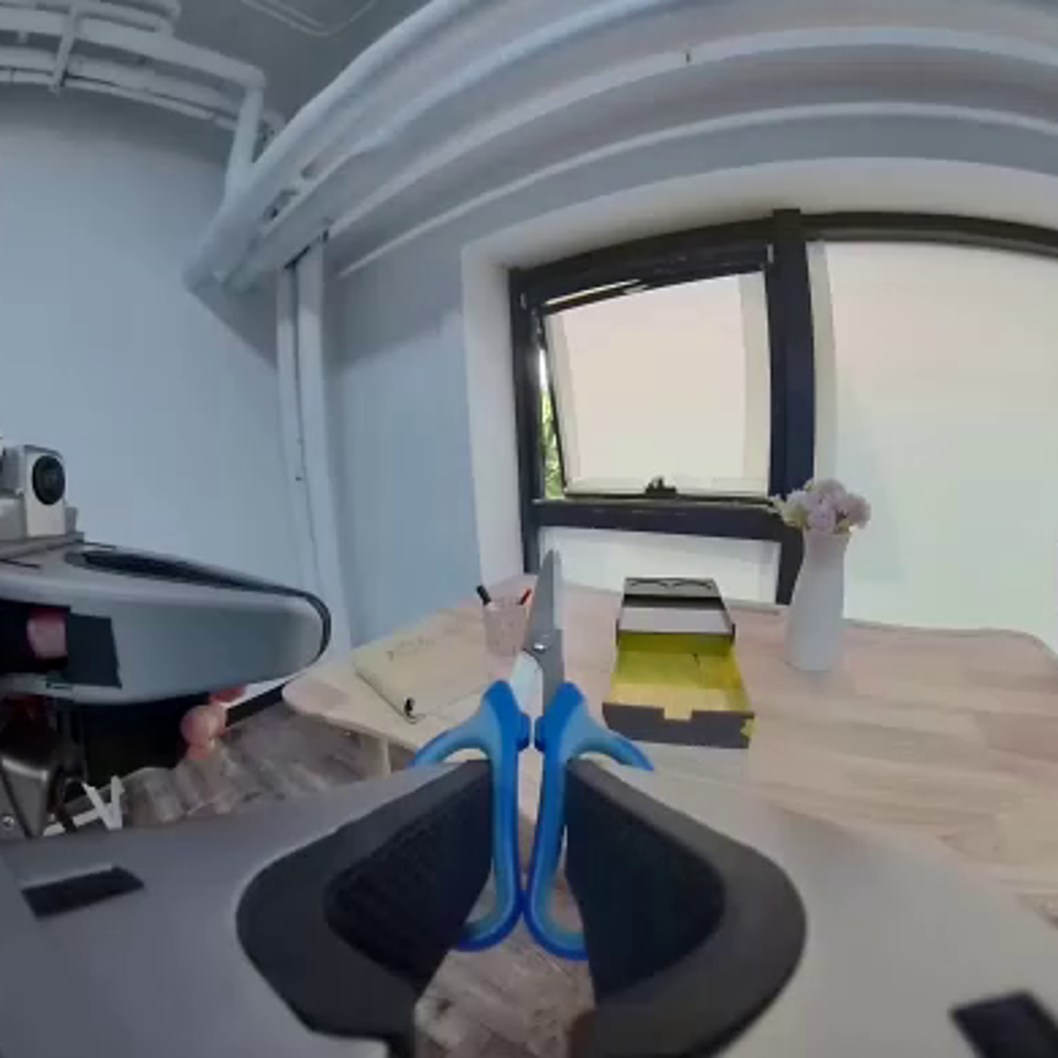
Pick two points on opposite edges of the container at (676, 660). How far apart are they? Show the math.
True size ≈ 21.2 cm
Edges: (614, 663), (736, 663)
Size in pixels = 736 - 614 = 122 px
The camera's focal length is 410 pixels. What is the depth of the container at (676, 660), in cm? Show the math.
Depth = focal length × true size / size in pixels = 410 × 21.2 / 122 = 71.2 cm
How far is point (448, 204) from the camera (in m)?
1.12
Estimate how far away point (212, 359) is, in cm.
138.4
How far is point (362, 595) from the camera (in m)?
1.84
